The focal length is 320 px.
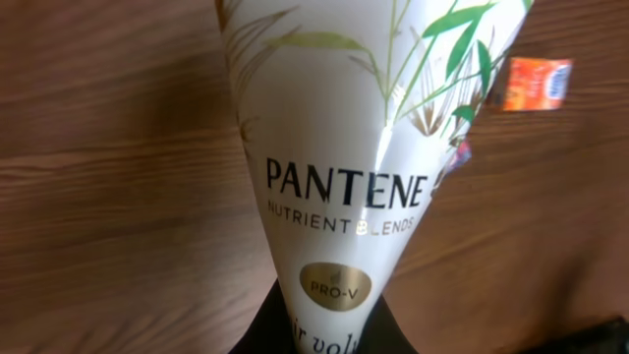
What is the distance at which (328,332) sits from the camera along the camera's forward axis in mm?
62

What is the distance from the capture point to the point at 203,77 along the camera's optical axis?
0.269 m

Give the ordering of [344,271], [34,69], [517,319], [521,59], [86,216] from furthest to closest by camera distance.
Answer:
[517,319]
[521,59]
[86,216]
[34,69]
[344,271]

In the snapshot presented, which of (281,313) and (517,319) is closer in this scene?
(281,313)

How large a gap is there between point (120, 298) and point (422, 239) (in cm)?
31.5

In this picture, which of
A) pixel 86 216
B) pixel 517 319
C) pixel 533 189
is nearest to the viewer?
pixel 86 216

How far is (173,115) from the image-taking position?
269 mm

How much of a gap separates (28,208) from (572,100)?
569 mm

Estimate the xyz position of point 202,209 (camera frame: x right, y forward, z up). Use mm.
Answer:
(-104, 293, -30)

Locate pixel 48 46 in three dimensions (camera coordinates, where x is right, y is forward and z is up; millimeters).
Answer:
(-200, 236, 98)

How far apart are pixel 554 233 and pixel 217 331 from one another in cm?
44.1

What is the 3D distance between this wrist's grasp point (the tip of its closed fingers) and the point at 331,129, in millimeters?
59

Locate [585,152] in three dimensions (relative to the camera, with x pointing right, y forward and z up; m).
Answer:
(0.347, 0.407, 0.032)

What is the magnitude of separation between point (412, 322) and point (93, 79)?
16.33 inches

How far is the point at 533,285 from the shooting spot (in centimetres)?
43.5

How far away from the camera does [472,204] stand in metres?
0.376

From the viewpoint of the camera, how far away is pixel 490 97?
13.72 inches

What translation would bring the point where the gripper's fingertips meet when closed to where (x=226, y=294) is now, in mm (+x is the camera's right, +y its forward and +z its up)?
(-88, 223, -83)

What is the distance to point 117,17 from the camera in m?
0.243

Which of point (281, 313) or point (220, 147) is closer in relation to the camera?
point (281, 313)

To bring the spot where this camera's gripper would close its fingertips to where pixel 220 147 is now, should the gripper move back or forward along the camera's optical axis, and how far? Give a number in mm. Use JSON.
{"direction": "forward", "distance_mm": 190}

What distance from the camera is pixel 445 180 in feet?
1.179

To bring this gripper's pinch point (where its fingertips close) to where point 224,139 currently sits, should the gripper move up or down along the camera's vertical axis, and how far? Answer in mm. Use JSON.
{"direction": "up", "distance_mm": 68}

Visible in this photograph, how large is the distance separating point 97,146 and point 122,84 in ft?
0.179

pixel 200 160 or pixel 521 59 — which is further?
pixel 521 59

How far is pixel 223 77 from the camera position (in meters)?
0.273

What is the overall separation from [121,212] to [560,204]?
51.1 cm
